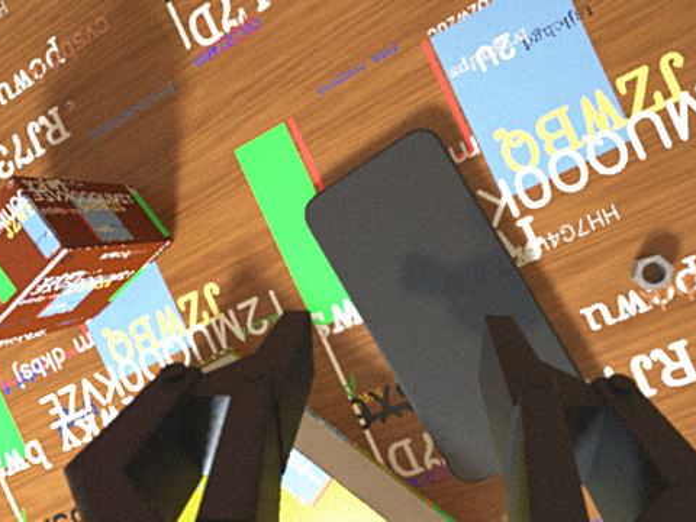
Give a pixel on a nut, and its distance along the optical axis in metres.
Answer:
(660, 280), 0.171 metres

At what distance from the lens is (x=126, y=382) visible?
0.26 metres

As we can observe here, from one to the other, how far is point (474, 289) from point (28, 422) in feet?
0.88

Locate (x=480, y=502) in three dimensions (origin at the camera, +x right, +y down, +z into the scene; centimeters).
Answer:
(6.2, 11.2, 20.7)

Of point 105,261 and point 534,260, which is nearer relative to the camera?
point 534,260

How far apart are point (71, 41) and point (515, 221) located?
0.787 ft

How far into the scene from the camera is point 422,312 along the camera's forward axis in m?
0.20

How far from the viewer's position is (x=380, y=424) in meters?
0.22

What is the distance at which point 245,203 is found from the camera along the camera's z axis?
229mm

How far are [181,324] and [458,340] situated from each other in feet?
0.47

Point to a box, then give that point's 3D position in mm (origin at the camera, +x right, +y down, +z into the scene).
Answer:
(44, 260), at (-116, 0, 189)

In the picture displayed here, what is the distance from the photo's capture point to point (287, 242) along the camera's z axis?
0.735 ft

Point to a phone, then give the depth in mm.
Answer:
(429, 286), 197 mm

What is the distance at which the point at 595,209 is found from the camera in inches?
7.09

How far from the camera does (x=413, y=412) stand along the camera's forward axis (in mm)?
213

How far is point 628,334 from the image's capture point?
0.18 m

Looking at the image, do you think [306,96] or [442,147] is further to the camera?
[306,96]

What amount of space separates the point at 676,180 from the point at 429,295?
0.11 meters

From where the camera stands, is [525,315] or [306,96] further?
[306,96]

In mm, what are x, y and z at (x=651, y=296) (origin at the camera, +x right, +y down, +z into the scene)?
(125, 15, 177)
